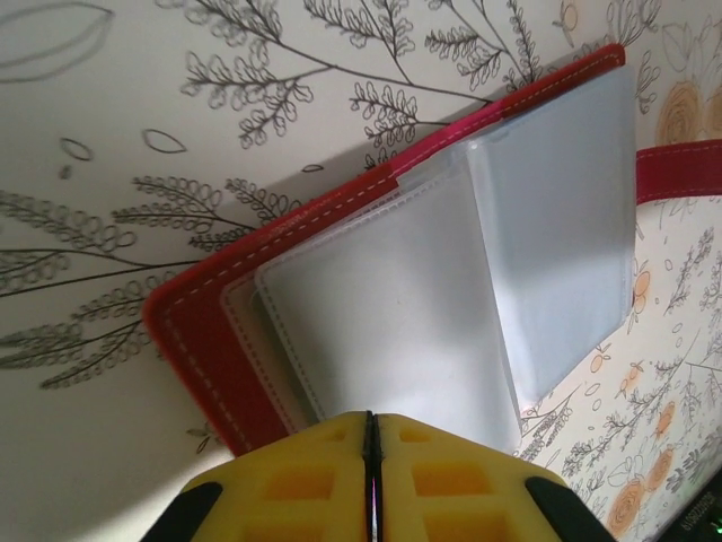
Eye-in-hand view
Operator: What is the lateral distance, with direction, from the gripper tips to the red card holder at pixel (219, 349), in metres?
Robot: Left: 0.030 m.
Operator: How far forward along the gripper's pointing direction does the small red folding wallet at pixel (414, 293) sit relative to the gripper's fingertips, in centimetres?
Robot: ~2.3 cm.
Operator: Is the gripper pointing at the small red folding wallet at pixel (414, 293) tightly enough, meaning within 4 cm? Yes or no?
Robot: Yes.
